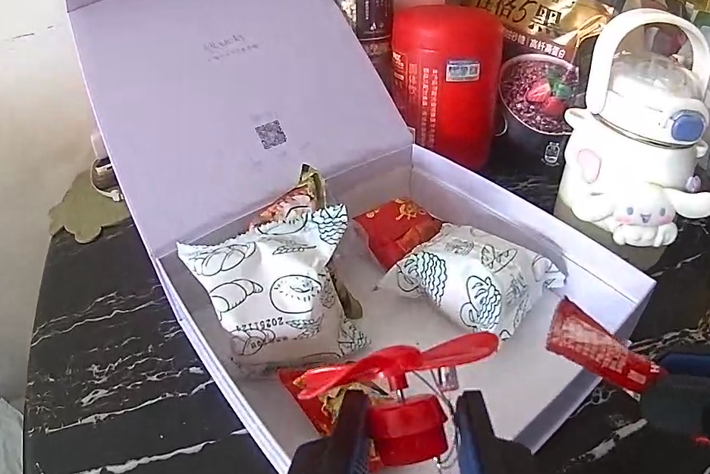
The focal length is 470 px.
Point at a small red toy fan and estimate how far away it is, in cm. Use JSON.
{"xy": [404, 428], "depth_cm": 10.7}
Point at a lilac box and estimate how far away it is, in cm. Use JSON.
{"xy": [223, 71], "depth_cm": 30.0}
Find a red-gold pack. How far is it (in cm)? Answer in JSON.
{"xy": [577, 338], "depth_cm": 12.6}
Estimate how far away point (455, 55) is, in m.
0.35
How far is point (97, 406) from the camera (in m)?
0.24
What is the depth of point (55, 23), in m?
0.34
